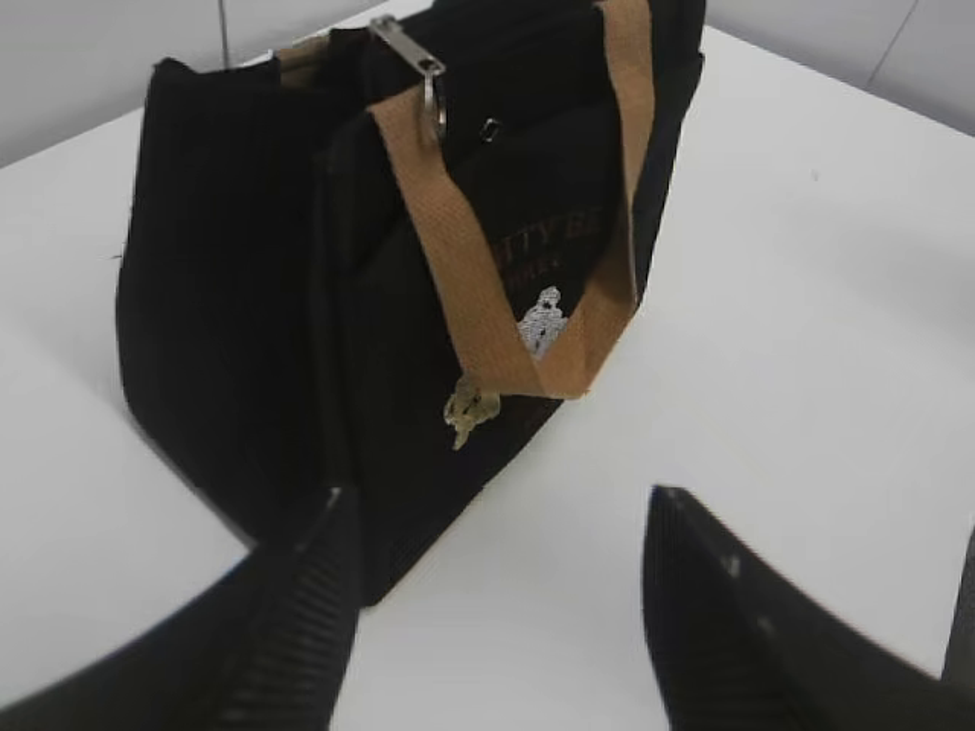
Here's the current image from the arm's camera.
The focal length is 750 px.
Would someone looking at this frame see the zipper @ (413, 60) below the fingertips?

No.

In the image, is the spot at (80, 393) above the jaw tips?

Yes.

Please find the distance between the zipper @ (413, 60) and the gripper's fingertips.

Approximately 13.5cm.

